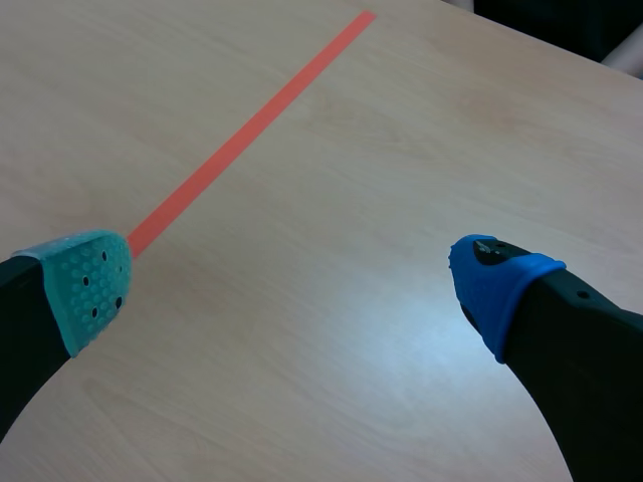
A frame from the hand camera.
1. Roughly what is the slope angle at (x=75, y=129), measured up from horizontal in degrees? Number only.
0
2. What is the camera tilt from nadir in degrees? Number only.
30
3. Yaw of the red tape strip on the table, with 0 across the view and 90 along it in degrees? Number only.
59
